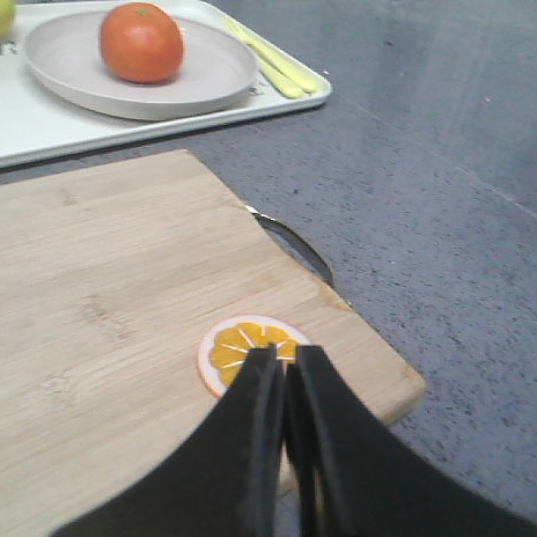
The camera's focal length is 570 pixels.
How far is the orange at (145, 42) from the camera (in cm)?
46.6
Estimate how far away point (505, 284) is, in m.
0.375
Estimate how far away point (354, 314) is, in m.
0.308
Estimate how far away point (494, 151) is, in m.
0.526
